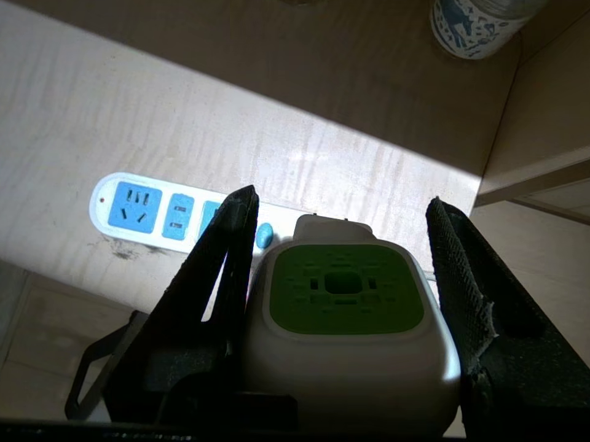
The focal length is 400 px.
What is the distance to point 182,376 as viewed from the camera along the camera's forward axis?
6.8 centimetres

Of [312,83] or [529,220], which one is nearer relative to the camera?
[312,83]

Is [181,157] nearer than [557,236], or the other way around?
[181,157]

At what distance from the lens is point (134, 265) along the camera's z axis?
0.326 meters

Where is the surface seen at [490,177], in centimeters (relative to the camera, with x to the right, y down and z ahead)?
(16.4, -3.7, 32.5)

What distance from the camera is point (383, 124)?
1.117ft

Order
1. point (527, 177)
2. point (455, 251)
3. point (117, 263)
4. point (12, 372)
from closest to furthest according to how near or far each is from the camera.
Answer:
point (455, 251) < point (527, 177) < point (117, 263) < point (12, 372)

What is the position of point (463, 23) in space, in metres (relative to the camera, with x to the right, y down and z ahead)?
(0.126, -0.148, 0.288)

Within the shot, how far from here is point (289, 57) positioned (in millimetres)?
345

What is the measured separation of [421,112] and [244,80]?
157mm

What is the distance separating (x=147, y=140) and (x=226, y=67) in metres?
0.092

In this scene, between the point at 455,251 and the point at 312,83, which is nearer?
the point at 455,251

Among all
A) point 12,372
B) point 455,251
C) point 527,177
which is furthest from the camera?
point 12,372

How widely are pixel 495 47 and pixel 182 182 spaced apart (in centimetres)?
27.5

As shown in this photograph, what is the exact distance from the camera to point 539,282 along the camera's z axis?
44.87 inches

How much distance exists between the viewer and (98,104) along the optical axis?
0.335m

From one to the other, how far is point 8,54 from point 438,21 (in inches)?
14.07

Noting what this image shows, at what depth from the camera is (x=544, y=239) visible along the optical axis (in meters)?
1.140

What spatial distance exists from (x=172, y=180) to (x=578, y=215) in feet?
3.859

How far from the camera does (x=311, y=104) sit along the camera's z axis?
0.341m

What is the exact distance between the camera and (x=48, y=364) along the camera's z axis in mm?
1076

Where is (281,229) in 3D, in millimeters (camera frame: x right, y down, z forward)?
(-10, 7, 299)

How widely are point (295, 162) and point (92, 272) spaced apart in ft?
0.621
